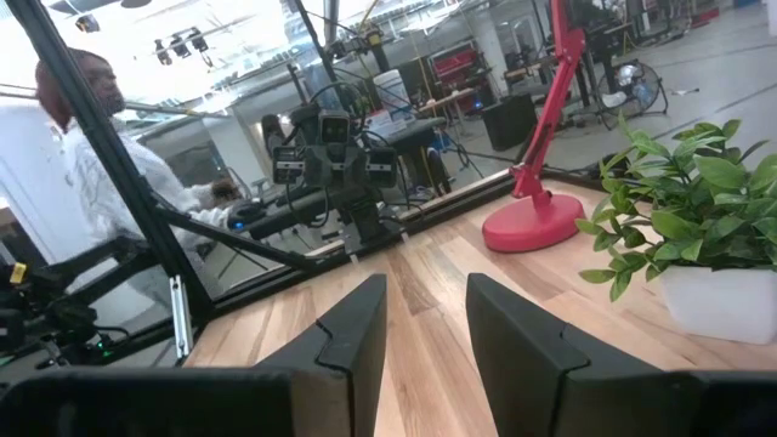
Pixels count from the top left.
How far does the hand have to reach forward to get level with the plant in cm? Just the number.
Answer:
13.5
